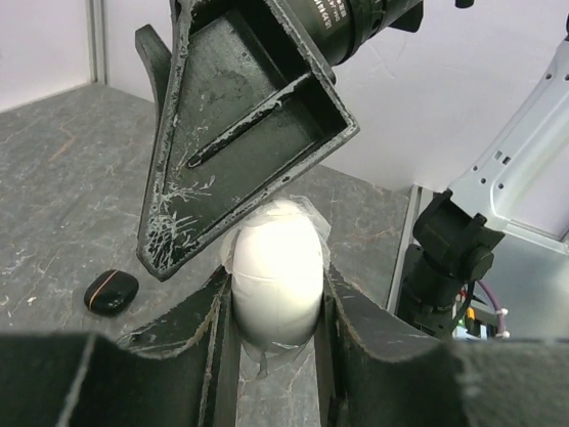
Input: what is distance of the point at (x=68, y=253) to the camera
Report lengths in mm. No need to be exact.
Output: 469 mm
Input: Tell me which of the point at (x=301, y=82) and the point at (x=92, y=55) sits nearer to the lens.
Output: the point at (x=301, y=82)
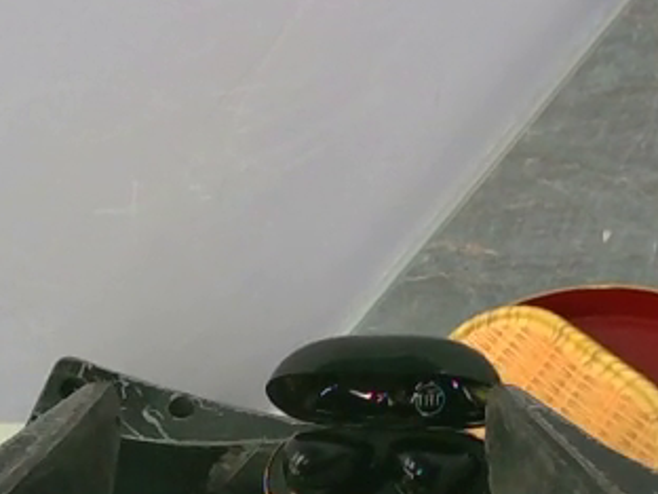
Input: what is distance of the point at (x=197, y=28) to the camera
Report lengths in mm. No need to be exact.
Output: 646 mm
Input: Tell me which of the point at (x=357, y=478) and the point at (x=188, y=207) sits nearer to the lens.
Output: the point at (x=357, y=478)
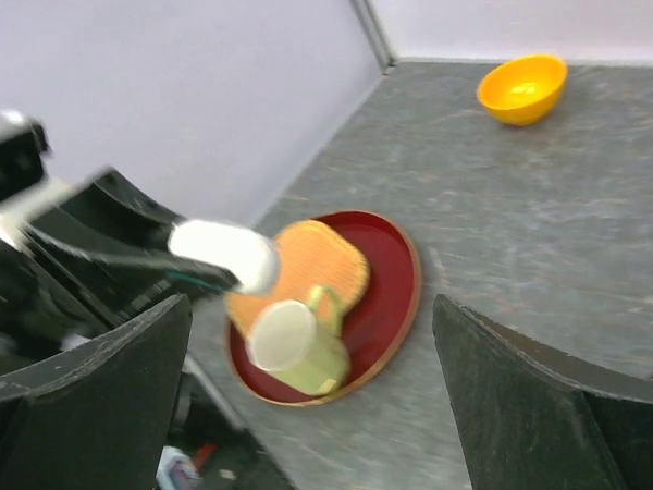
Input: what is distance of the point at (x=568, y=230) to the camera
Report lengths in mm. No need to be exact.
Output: 495 mm
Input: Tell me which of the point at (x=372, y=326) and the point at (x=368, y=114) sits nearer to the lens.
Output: the point at (x=372, y=326)
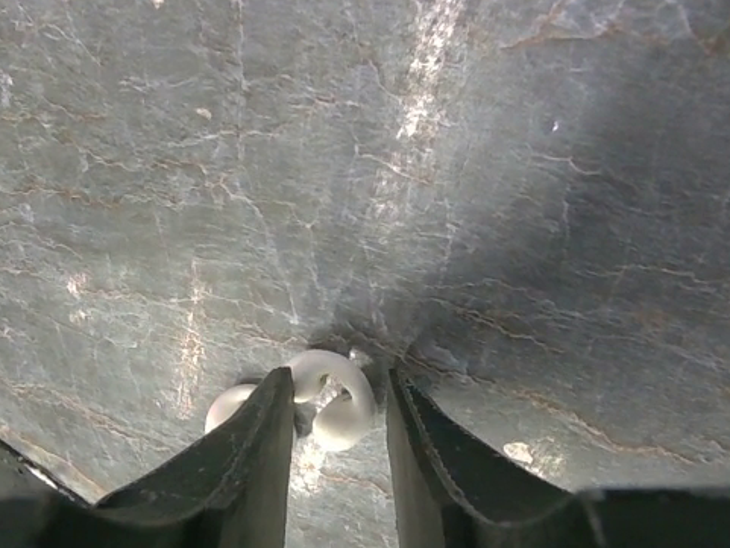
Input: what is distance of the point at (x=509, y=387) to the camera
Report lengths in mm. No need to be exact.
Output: 137 mm
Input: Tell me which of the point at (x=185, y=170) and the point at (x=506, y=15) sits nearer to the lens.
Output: the point at (x=506, y=15)
